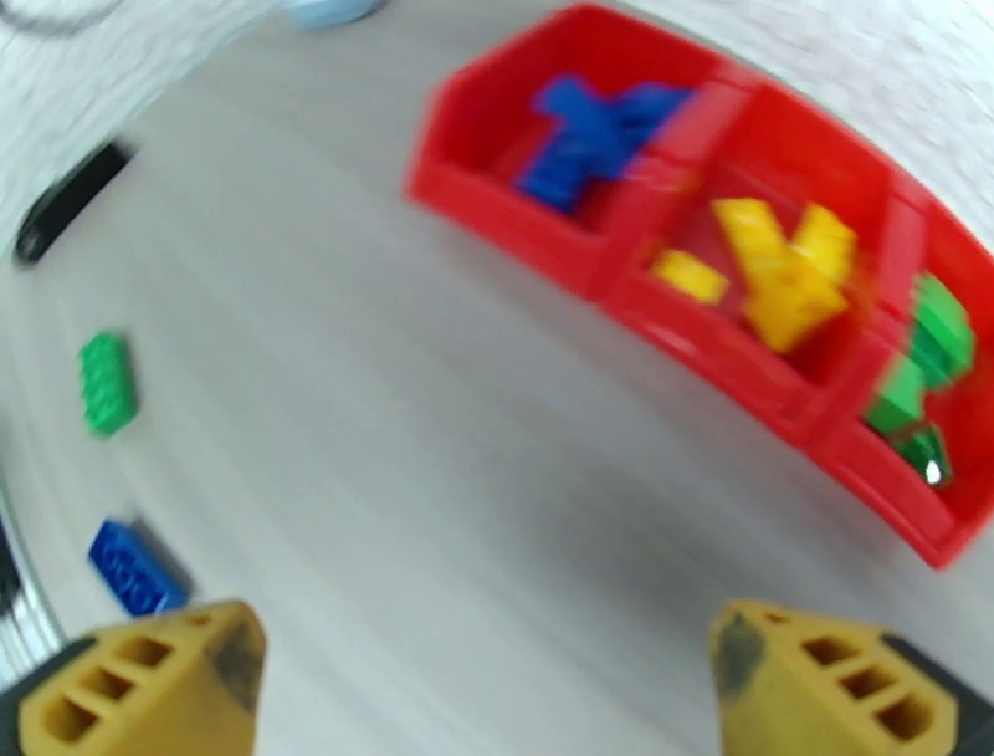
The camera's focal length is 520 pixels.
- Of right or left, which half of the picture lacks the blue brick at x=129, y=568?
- right
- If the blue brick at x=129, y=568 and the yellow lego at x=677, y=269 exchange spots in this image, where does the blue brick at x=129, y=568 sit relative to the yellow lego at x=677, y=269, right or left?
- right
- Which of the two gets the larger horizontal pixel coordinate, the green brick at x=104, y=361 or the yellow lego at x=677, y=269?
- the yellow lego
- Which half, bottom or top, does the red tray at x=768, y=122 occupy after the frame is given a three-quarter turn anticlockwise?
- bottom
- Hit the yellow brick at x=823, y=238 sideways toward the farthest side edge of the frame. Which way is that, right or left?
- left
